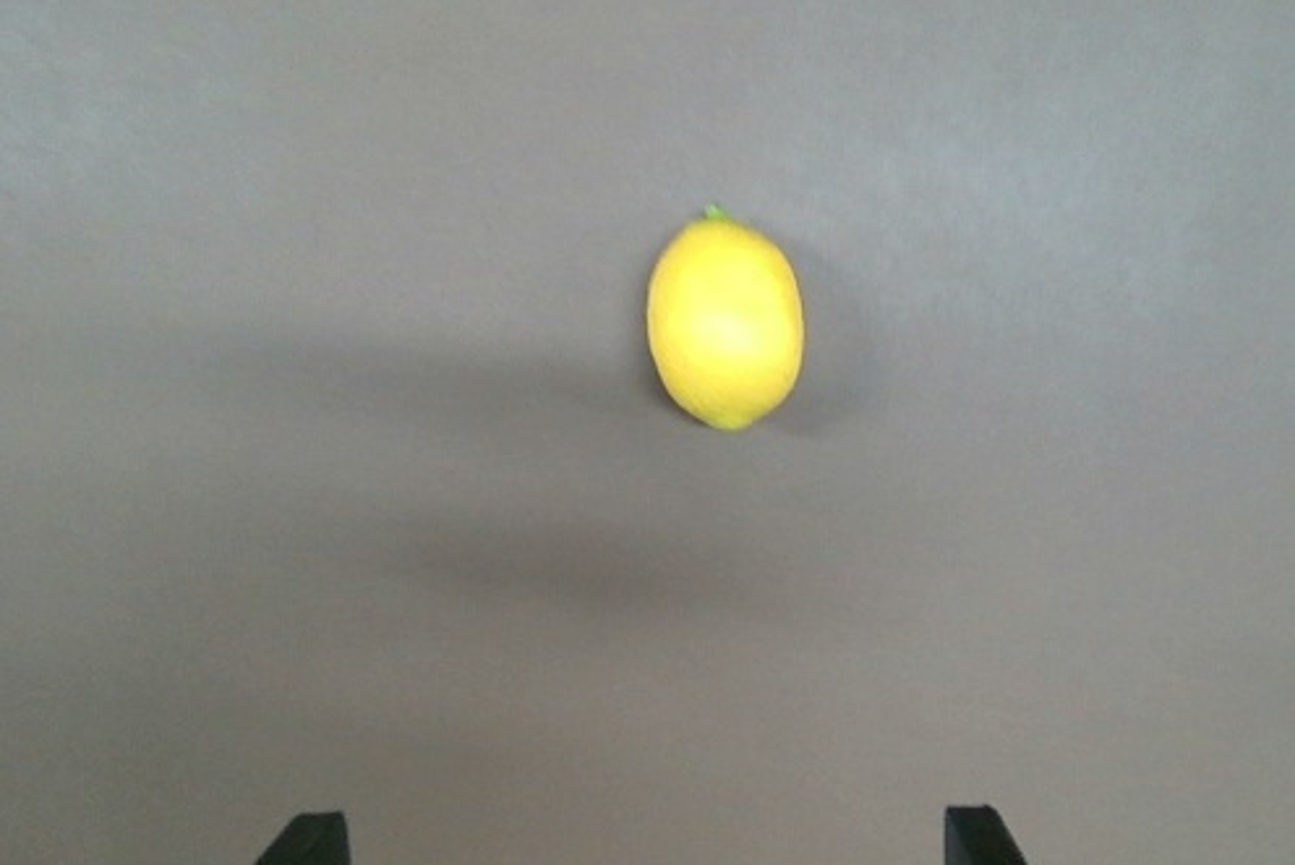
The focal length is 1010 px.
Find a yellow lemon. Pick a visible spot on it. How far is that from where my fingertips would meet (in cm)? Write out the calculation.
Where the fingertips would meet: pixel (649, 821), depth ≈ 16.4 cm
Yellow lemon: pixel (724, 304), depth ≈ 38.4 cm
Ahead = object depth - fingertip depth = 38.4 - 16.4 = 22.0 cm
Right of the fingertips ≈ 1.4 cm
Down from the fingertips ≈ -11.6 cm
Total distance = sqrt(ahead^2 + right^2 + down^2) = sqrt(22.0^2 + 1.4^2 + (-11.6)^2) = 24.9 cm
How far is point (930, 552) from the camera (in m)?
0.445
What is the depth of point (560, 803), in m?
0.479
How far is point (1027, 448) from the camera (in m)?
0.433
